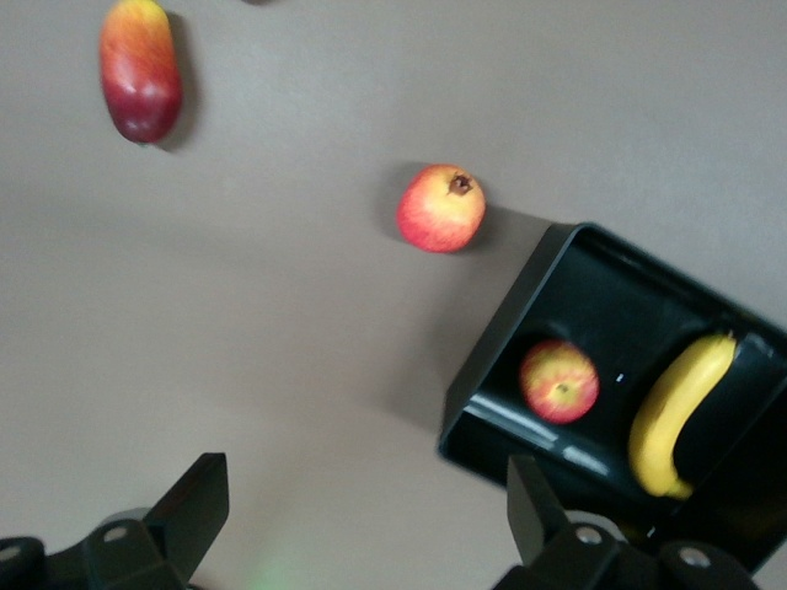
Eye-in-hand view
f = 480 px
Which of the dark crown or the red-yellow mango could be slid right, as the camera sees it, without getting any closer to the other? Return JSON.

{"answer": "the dark crown"}

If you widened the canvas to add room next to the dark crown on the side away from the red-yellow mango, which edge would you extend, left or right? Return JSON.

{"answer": "right"}

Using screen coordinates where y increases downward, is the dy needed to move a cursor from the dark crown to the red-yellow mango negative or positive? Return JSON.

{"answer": "negative"}

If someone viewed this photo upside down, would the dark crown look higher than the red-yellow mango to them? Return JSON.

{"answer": "yes"}

